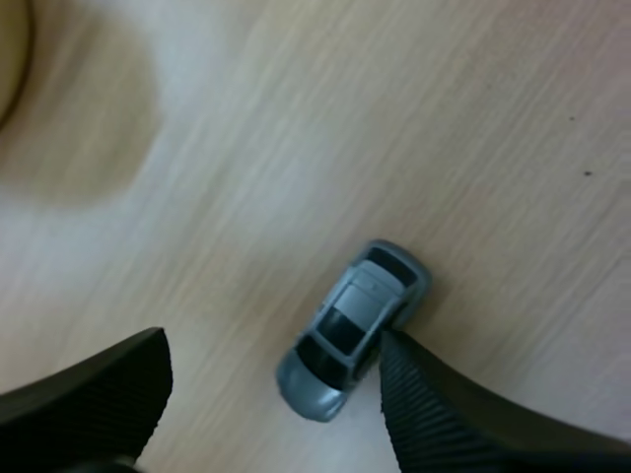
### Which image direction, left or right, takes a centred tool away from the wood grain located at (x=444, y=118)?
left

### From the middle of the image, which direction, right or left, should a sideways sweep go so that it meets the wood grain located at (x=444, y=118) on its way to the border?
right

